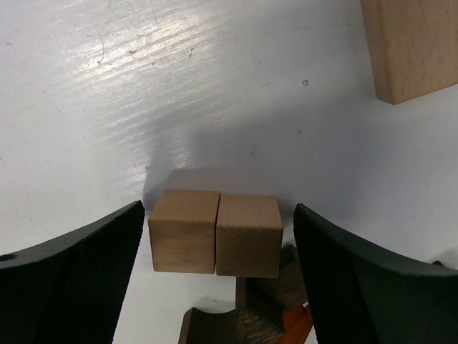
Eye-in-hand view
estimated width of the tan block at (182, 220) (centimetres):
2.9
